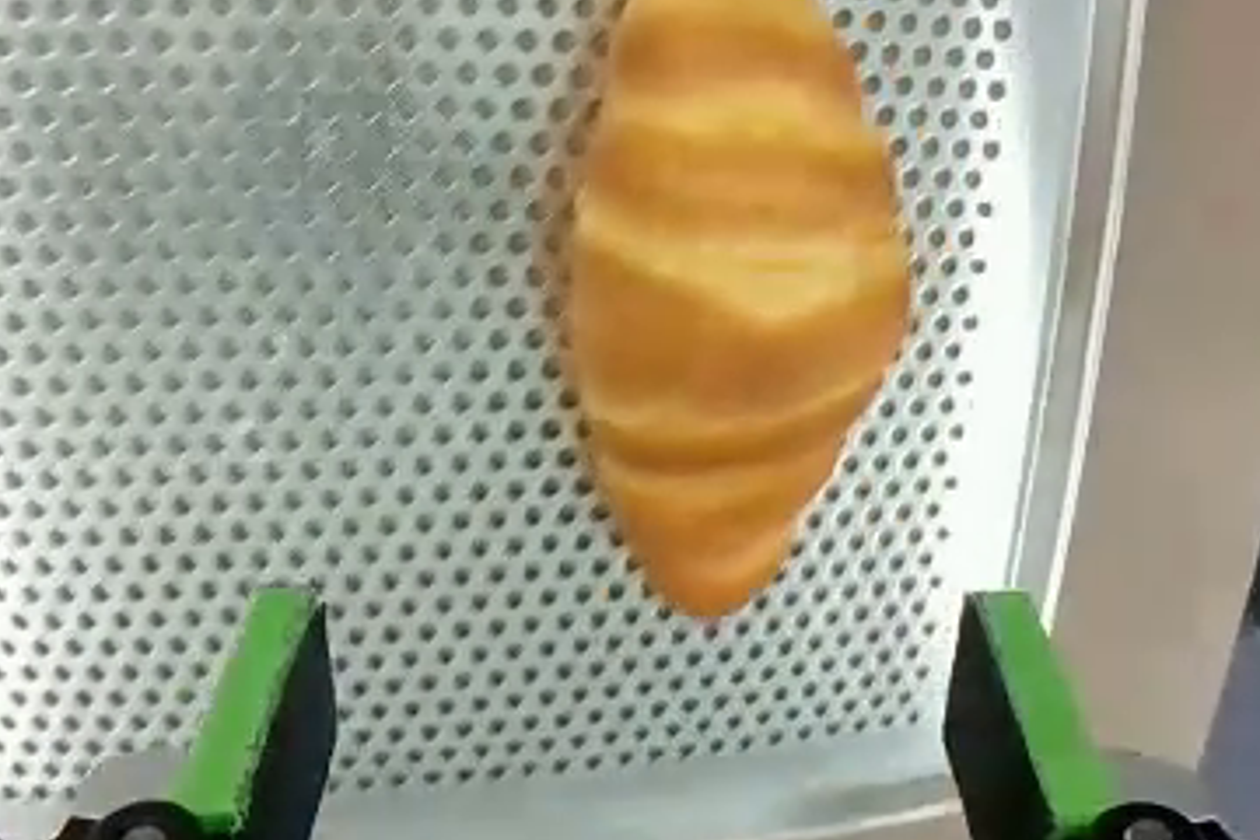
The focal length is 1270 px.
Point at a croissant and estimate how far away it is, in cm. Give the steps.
Position in the image: (733, 264)
Endpoints: (559, 277), (908, 257)
Apparent size = sqrt((908 - 559)^2 + (277 - 257)^2) = 350 px
Real size: about 6.8 cm
Distance = focal length * real size / apparent size = 1270 * 6.8 / 350 = 24.7 cm
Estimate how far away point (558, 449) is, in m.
0.278
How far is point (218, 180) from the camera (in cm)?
24.4
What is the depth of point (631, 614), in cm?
29.6
